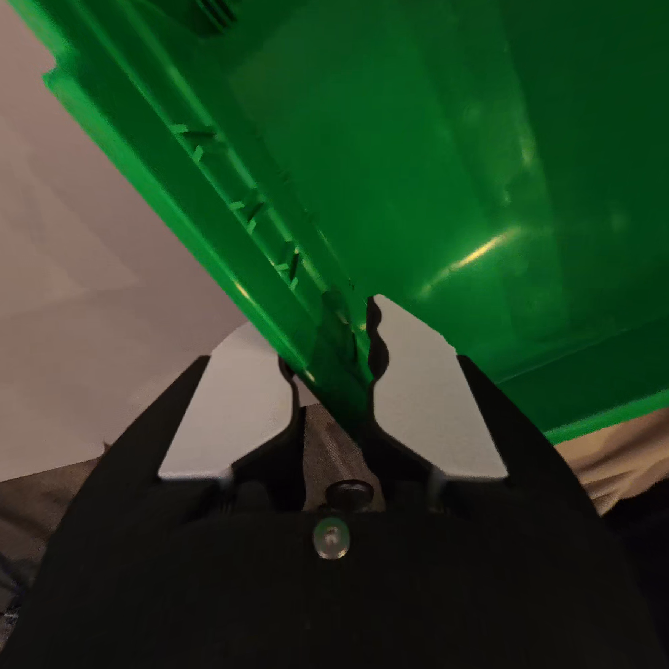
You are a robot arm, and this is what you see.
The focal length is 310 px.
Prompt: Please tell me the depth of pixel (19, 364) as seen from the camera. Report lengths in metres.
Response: Around 0.226 m

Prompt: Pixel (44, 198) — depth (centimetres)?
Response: Around 16.2 cm

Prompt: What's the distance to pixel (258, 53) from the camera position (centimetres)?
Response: Around 12.5 cm

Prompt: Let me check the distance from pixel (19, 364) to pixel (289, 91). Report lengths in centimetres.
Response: Around 26.5 cm

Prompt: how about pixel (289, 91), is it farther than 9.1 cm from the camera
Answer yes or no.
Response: Yes

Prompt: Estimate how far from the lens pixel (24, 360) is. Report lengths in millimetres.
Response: Around 224 mm

